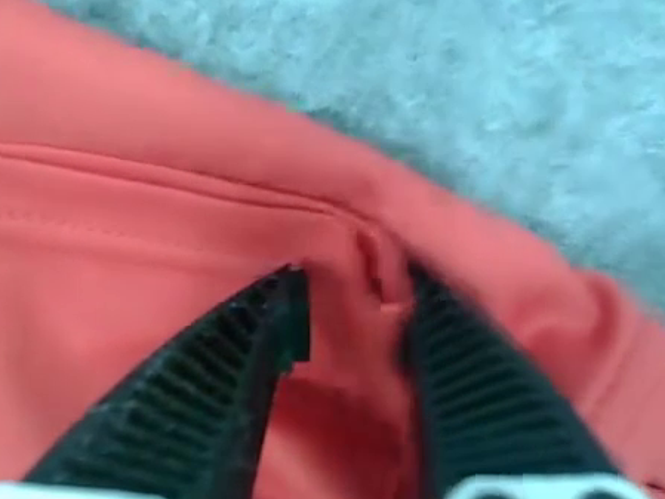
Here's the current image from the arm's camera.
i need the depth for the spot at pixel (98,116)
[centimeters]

11.4

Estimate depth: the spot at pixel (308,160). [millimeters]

116

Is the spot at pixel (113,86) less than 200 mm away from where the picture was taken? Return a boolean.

True

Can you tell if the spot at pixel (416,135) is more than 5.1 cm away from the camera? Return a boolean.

True

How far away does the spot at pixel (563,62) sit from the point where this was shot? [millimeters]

107

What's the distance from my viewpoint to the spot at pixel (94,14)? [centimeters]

11.1

